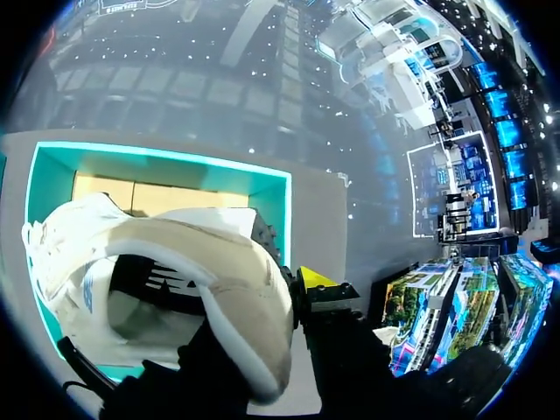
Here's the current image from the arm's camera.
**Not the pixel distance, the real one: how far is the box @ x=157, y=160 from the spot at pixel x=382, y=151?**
Close to 220.8 cm.

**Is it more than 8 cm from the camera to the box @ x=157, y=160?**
yes

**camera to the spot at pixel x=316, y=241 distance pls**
I'd say 42.5 cm.

